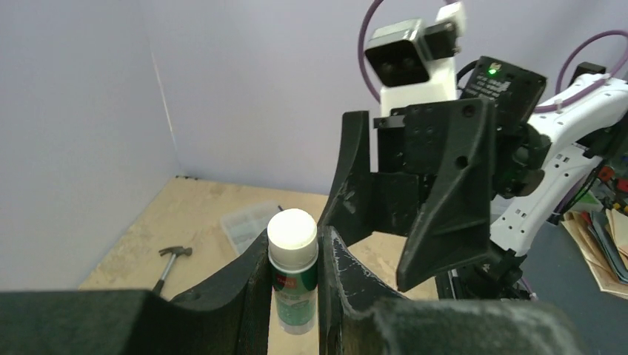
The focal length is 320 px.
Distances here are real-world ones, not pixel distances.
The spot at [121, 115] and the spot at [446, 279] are 78.5 cm apart.
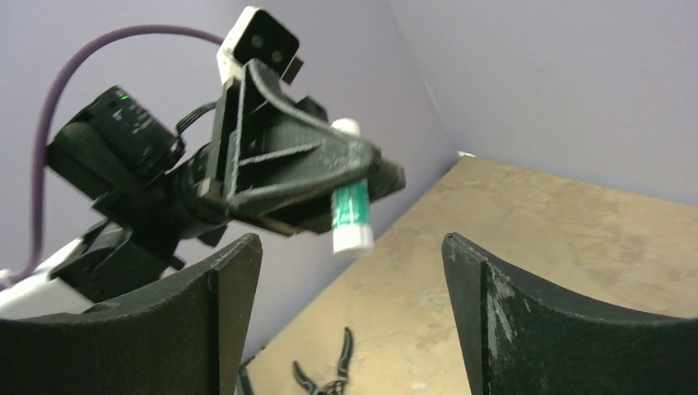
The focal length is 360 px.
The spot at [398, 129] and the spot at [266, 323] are 53.6 cm apart.
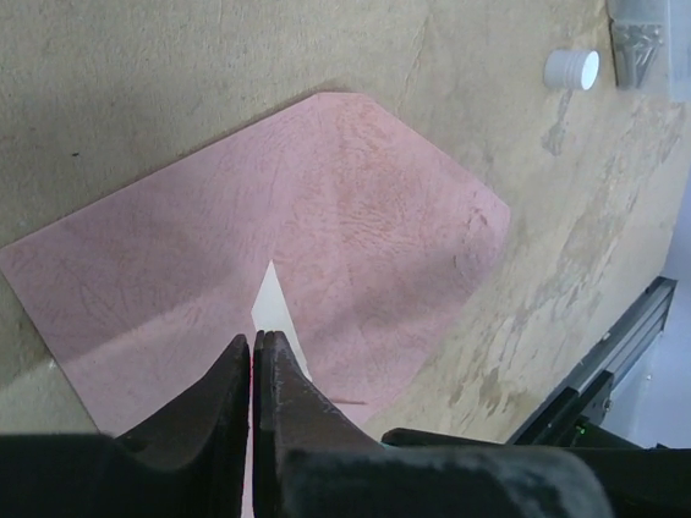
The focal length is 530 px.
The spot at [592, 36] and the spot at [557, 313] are 20.8 cm apart.
